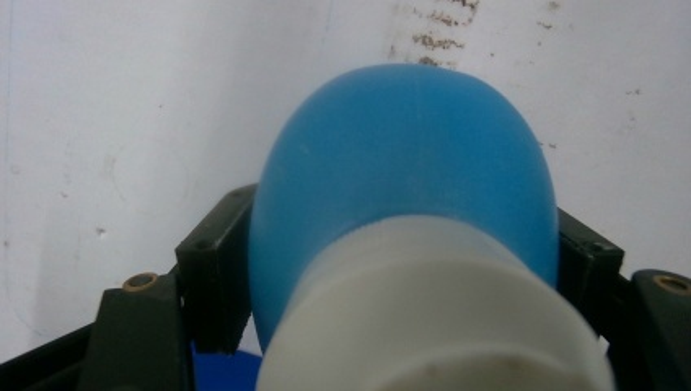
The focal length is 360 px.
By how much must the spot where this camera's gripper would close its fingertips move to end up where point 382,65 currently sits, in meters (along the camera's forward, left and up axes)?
(-0.021, 0.000, 0.041)

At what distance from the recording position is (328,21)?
0.20 metres

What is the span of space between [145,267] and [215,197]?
73 millimetres

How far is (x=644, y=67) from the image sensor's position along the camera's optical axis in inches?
7.68

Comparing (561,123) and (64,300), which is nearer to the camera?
(561,123)

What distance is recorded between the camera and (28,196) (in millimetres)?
231

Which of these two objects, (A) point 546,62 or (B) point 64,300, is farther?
(B) point 64,300

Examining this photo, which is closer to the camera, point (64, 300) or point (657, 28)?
point (657, 28)

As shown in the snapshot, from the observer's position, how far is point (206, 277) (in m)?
0.07

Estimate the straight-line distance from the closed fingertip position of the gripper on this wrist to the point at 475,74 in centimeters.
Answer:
13.2

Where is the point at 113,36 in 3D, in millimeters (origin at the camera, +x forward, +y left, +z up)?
(204, 136, 93)

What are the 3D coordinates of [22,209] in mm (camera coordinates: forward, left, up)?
(233, 215, -9)

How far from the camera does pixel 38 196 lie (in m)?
0.23

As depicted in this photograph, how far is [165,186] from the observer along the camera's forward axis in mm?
225

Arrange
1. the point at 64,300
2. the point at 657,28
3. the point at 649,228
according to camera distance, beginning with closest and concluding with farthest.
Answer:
the point at 657,28 < the point at 649,228 < the point at 64,300

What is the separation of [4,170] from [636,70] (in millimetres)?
388

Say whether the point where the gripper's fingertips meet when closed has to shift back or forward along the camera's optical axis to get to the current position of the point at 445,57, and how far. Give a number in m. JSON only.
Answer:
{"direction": "forward", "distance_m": 0.085}

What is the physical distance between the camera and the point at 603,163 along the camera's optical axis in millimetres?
209

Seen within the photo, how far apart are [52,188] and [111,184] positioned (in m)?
0.04

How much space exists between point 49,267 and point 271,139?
0.18 m

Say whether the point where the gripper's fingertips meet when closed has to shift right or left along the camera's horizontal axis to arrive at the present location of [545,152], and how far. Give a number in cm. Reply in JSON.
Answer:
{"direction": "right", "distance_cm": 10.8}

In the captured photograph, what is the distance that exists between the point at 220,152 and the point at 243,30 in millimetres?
72

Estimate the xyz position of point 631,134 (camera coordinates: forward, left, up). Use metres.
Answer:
(0.204, -0.166, 0.036)

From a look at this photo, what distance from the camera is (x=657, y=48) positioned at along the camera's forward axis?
19.2cm

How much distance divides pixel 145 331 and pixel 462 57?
199 millimetres

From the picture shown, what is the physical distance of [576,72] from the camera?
0.20 m

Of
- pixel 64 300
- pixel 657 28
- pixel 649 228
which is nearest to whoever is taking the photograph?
pixel 657 28
